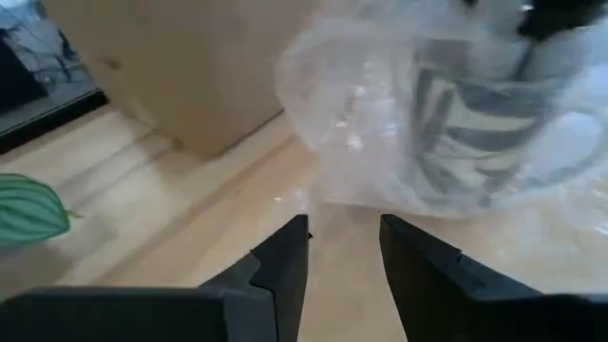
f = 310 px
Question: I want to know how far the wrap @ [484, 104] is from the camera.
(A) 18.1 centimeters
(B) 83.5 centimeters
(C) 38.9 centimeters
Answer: A

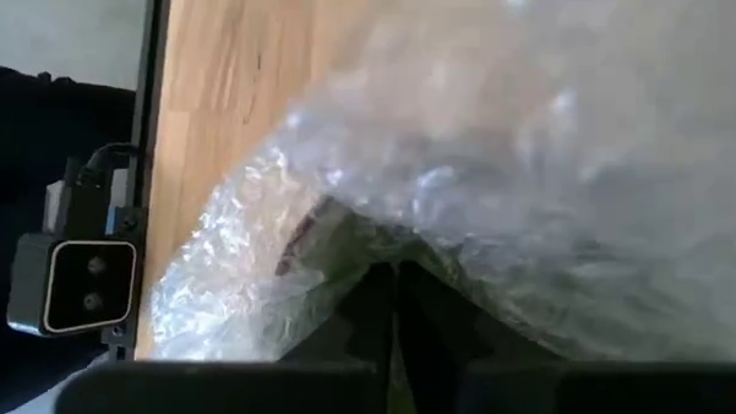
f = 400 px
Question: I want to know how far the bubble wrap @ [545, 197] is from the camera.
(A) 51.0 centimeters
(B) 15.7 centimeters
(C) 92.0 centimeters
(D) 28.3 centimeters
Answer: B

